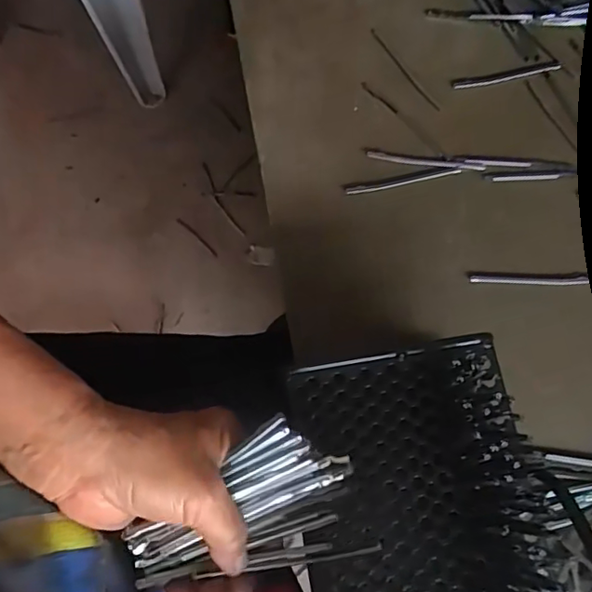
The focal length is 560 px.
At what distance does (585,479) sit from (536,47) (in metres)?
0.405

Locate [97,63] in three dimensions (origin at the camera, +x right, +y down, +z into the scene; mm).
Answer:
(-396, -463, 1123)

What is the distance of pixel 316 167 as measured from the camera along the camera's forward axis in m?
0.508

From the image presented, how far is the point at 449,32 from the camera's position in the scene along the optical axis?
55.1 cm

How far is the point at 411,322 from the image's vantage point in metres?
0.471

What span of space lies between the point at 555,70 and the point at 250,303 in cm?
59.5

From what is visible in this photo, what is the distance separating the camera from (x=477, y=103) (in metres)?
0.536

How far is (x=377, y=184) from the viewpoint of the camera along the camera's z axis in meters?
0.505

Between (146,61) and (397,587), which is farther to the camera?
(146,61)

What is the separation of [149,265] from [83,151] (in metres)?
0.282

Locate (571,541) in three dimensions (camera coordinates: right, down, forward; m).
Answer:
(0.204, 0.181, 0.416)

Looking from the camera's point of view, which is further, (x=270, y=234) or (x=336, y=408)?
(x=270, y=234)

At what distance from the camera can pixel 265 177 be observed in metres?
0.508

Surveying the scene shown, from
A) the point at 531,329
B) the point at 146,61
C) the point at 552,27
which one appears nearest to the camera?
the point at 531,329

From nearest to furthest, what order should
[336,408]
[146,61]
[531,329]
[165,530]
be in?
[165,530]
[336,408]
[531,329]
[146,61]

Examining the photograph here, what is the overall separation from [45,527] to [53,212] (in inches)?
34.68

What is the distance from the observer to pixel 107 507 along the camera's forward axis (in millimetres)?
273

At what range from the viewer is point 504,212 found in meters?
0.498

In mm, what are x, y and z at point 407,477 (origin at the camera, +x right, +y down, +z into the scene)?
(70, 114, 352)

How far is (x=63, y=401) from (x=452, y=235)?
350 millimetres

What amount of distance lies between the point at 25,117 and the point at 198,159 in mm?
355

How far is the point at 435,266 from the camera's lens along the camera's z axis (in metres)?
0.486

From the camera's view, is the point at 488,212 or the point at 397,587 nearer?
the point at 397,587
